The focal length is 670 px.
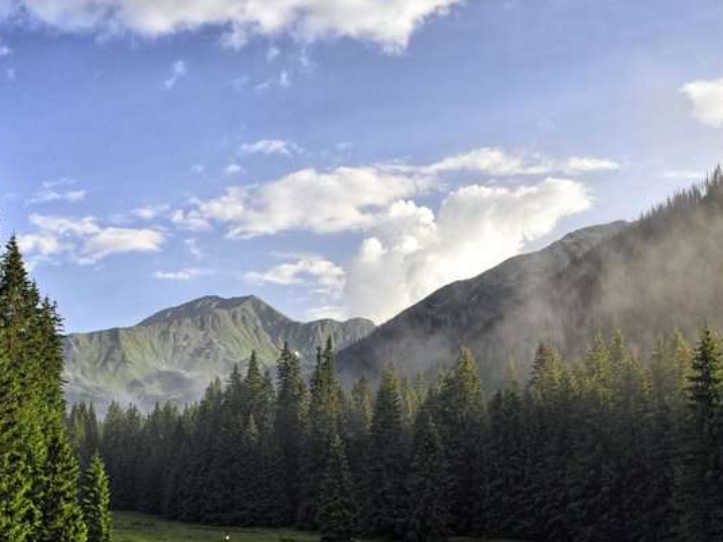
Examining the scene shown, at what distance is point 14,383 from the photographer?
41.4 m

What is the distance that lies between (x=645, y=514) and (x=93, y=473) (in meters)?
57.5

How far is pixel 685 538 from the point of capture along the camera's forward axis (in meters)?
50.0

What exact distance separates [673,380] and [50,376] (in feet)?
219

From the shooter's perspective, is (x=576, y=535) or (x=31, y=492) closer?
(x=31, y=492)

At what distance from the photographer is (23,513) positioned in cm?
4024

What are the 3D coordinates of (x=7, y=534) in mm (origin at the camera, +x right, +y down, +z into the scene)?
(-20412, 15198, 37194)

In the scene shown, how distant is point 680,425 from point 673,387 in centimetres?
1523

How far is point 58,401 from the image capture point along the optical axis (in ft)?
205

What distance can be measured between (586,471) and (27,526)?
62108 millimetres

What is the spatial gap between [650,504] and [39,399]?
207 ft

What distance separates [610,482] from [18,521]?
206 feet

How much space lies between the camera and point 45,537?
44.1 metres

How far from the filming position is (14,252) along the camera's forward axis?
52.7 metres

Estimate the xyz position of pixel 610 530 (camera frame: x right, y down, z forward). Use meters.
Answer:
(28.12, 29.51, 76.58)

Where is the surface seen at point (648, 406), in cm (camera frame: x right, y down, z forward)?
(3254, 1553, 7772)

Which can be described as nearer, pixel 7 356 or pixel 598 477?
pixel 7 356

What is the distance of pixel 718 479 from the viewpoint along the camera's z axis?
49.2 metres

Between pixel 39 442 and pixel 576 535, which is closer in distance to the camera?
pixel 39 442

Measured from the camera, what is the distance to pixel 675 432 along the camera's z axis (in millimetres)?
70455

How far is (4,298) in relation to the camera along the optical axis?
166 ft
